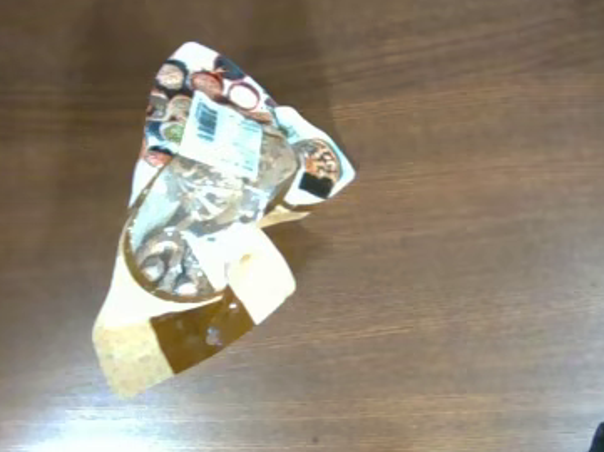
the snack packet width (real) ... 120mm
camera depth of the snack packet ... 332mm
